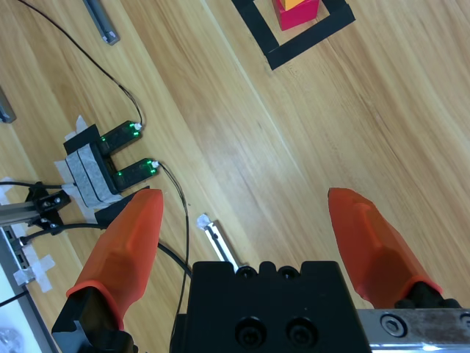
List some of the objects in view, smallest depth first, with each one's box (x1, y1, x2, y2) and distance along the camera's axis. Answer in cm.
gray metal bar: [358, 309, 470, 352], 7.2 cm
red block: [272, 0, 320, 31], 29.5 cm
black square frame: [232, 0, 355, 70], 31.0 cm
gray metal bar: [0, 202, 40, 227], 33.3 cm
gray metal bar: [204, 221, 241, 272], 34.4 cm
gray metal bar: [84, 0, 120, 45], 34.9 cm
gray metal bar: [0, 87, 16, 123], 39.0 cm

